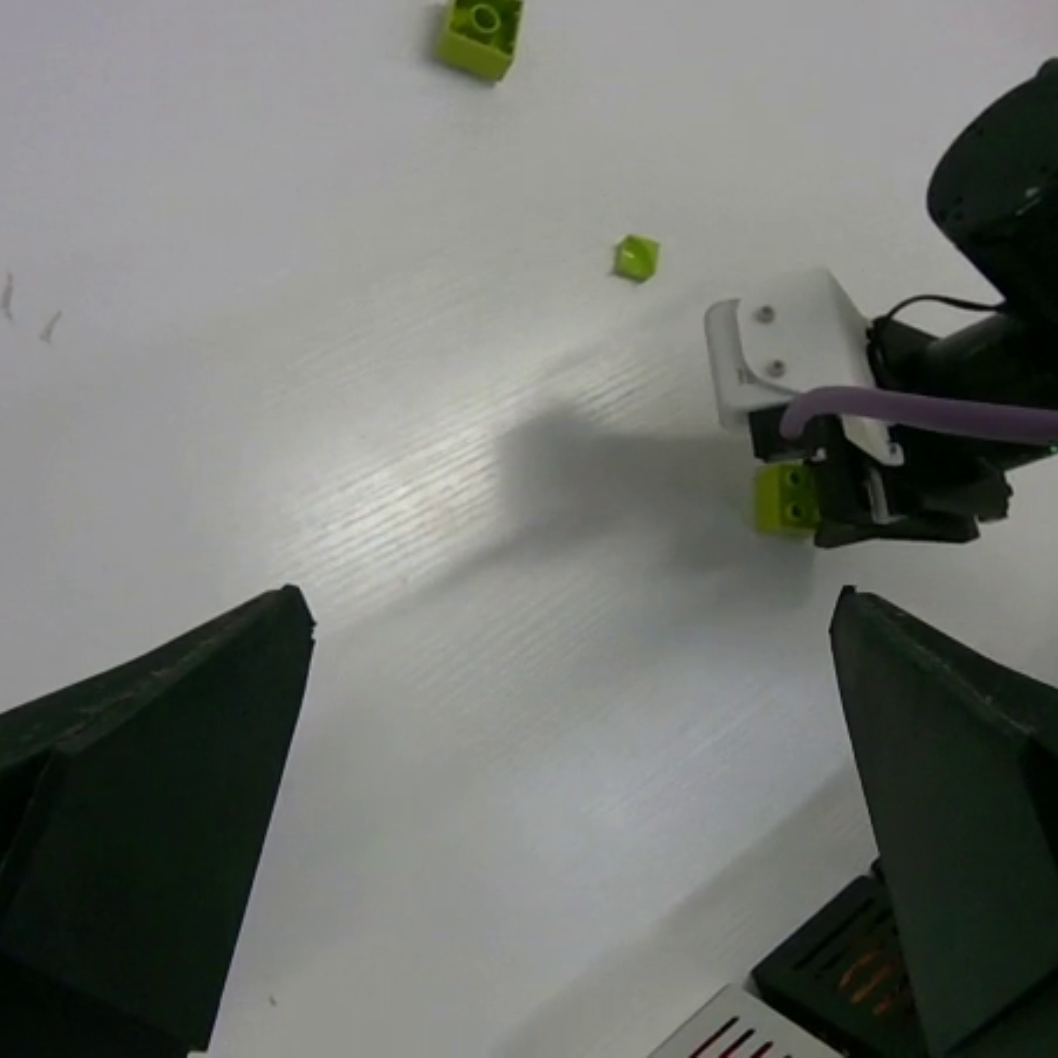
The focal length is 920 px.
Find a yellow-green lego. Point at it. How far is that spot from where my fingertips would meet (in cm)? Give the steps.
Where the fingertips would meet: pixel (566, 611), depth ≈ 14.9 cm
Yellow-green lego: pixel (483, 17), depth ≈ 41.0 cm
Forward = object depth - fingertip depth = 41.0 - 14.9 = 26.1 cm
Right of the fingertips ≈ -4.9 cm
Down from the fingertips ≈ -23.4 cm
Straight-line distance = √(forward² + right² + down²) = √(26.1² + (-4.9)² + (-23.4)²) = 35.4 cm
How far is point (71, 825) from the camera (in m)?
0.084
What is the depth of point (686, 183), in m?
0.460
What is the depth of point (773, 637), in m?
0.444
